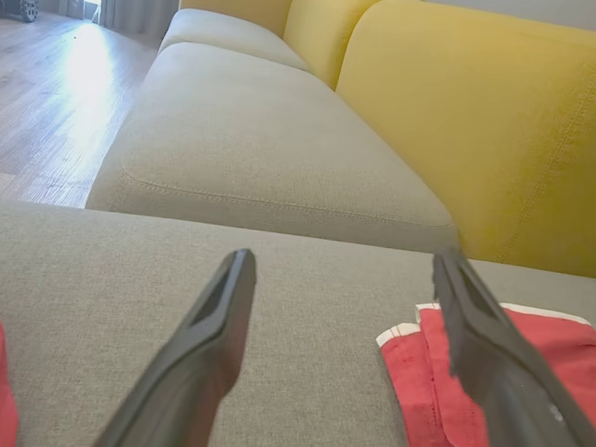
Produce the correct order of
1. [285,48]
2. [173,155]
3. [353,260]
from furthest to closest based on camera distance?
[285,48] → [173,155] → [353,260]

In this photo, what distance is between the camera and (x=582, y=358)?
0.292 meters

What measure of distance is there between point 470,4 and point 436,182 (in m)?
0.907

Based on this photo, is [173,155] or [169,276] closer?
[169,276]

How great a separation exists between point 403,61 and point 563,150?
59.8 cm

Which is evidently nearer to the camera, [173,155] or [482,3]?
[173,155]

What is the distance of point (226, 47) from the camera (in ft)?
5.502

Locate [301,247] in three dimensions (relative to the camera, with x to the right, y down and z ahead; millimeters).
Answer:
(5, 24, 457)

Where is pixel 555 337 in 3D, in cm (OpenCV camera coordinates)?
(17.8, 7.9, 29.4)

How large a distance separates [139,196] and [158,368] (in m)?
0.550

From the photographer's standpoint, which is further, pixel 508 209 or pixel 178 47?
pixel 178 47

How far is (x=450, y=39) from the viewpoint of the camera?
3.061ft

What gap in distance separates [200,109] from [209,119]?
5.2 centimetres

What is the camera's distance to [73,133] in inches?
59.53

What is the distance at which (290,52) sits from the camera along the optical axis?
192.6 cm

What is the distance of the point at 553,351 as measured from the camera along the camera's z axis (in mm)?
288

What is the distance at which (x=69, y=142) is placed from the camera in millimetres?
1440

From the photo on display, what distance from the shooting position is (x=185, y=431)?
0.220 ft

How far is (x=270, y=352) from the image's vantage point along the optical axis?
0.300m

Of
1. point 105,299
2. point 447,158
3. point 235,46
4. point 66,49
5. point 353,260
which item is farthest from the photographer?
point 66,49

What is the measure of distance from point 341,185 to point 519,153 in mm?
284

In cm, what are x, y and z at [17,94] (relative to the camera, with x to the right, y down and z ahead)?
(-100.8, -46.5, 169.1)

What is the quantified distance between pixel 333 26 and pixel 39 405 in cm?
175.2
